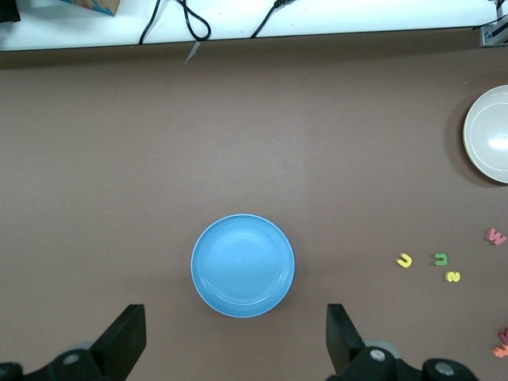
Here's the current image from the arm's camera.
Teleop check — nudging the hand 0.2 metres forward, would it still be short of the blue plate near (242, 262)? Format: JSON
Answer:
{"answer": true}
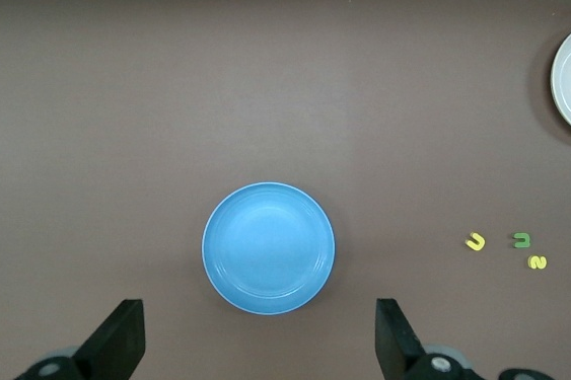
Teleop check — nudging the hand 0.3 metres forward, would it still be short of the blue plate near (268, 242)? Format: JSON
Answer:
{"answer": true}
